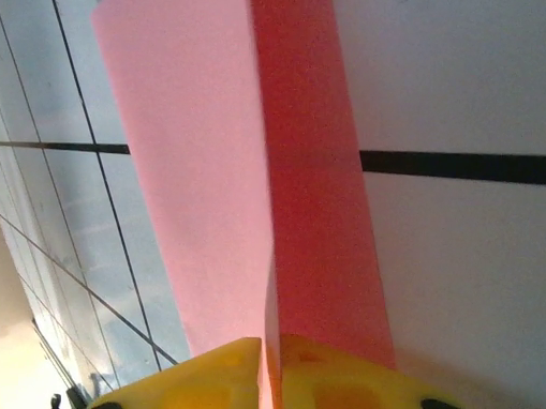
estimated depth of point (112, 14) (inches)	5.0
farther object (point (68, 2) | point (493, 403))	point (68, 2)
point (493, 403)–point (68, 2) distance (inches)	6.9
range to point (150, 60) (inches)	4.7
